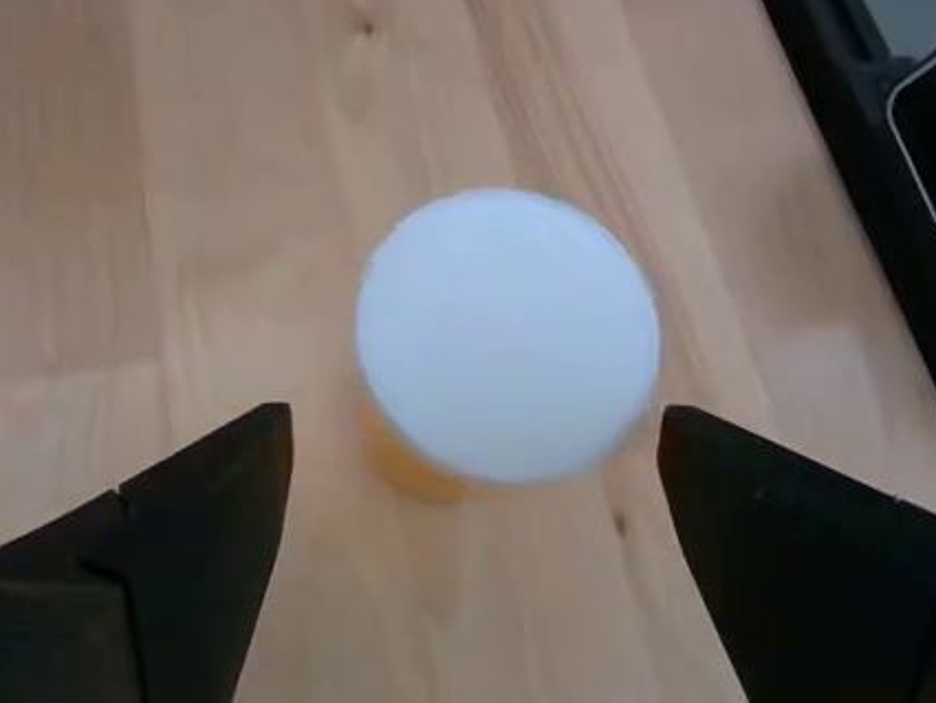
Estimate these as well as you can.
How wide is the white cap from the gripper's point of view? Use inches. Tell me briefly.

1.5 inches or so.

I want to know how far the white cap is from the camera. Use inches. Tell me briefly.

I'd say 3.5 inches.

